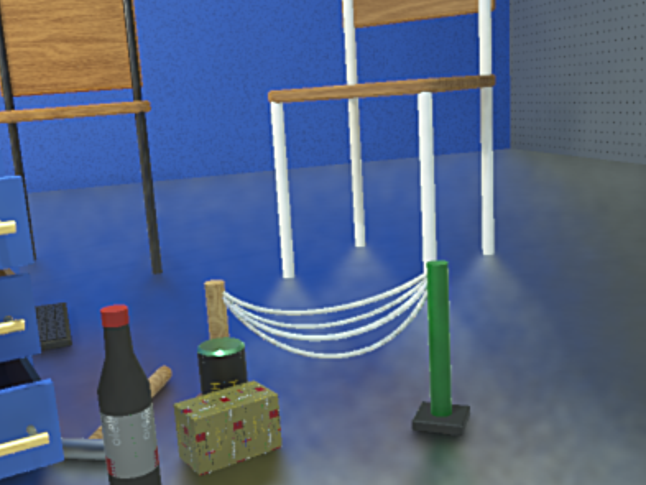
(1) The bottle near x=127, y=418 is how far from the camera?
Solution: 81.3 centimetres.
(2) Can you tell if the spot at x=135, y=388 is closer to the camera than the spot at x=184, y=459? True or false?
Solution: True.
(3) How far apart are the bottle near x=127, y=418 and the spot at x=97, y=454 in real space, point to point?
Solution: 16.9 centimetres.
(4) From the viewpoint of this shot, is the spot at x=87, y=420 under 200 centimetres away? True or false?
Solution: True.
(5) From where this photo was taken, how far away is the spot at x=217, y=461?
Solution: 91.6 centimetres.
(6) The spot at x=87, y=420 from the spot at x=597, y=390, distance?
Solution: 74.6 centimetres.
